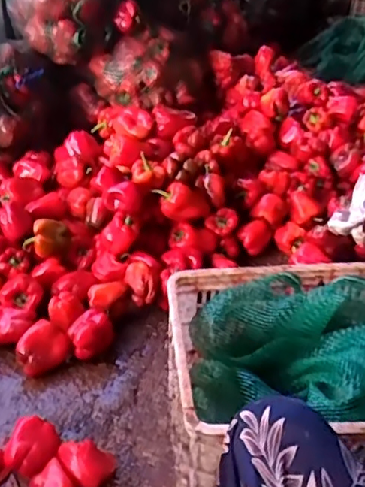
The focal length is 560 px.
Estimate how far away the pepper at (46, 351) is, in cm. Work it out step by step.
Endpoints: (23, 371), (67, 334)
Real span: about 12.4 cm
Span in pixels = sqrt((67 - 23)^2 + (371 - 334)^2) = 57 px
Distance = focal length * real span / span in pixels = 560 * 12.4 / 57 = 121.8 cm
